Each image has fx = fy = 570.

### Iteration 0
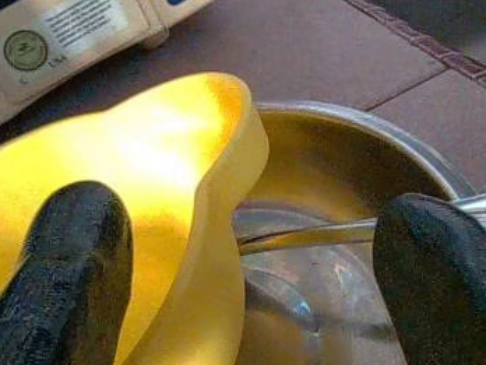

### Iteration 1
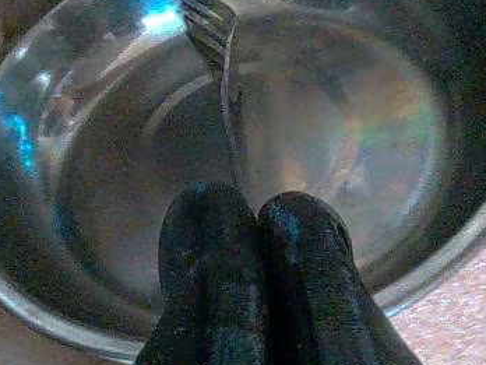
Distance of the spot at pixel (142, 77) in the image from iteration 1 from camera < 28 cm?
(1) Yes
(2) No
1
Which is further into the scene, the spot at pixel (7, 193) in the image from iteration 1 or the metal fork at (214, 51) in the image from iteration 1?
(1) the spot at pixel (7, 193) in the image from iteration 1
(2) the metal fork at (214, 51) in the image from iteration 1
2
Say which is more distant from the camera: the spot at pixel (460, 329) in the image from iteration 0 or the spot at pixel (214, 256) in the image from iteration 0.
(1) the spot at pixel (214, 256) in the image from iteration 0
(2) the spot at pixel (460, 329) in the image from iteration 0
1
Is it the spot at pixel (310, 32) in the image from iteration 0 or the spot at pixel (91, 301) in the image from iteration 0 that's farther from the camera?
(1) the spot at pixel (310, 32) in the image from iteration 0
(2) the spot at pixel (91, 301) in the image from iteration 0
1
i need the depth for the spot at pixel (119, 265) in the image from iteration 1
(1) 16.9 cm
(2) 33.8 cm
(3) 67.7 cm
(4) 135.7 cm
1
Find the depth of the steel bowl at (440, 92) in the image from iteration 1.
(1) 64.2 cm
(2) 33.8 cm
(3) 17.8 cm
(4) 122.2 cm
3
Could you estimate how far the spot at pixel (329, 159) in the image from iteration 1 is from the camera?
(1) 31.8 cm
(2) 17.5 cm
2
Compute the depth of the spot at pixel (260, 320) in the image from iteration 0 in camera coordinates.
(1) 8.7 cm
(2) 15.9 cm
2
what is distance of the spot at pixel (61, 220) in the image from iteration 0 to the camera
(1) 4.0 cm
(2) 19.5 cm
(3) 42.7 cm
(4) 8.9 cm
4
